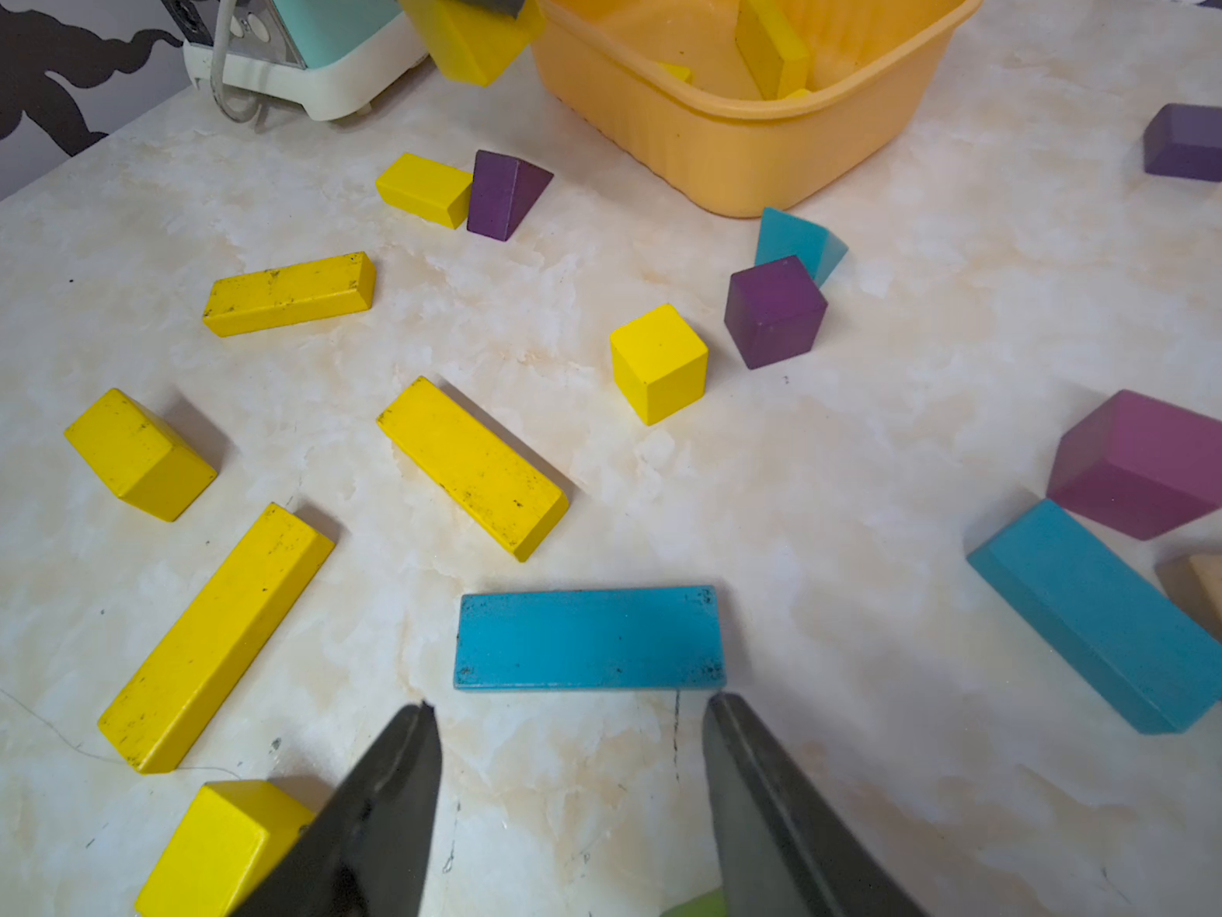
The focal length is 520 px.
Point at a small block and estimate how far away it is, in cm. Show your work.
Location: (178, 688)
Edges: (181, 616), (247, 666)
Span in pixels = √((247 - 181)² + (666 - 616)²) = 83 px
Physical span ≈ 3.2 cm
Distance = focal length × physical span / span in pixels = 520 × 3.2 / 83 = 20.0 cm
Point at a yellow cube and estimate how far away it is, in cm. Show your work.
Location: (147, 465)
Edges: (89, 409), (188, 505)
Span in pixels = √((188 - 89)² + (505 - 409)²) = 138 px
Physical span ≈ 6.2 cm
Distance = focal length × physical span / span in pixels = 520 × 6.2 / 138 = 23.4 cm
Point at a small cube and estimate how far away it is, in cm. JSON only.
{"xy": [1141, 472], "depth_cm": 16.1}
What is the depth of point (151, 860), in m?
0.178
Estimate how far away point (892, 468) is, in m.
0.204
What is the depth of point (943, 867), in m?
0.148
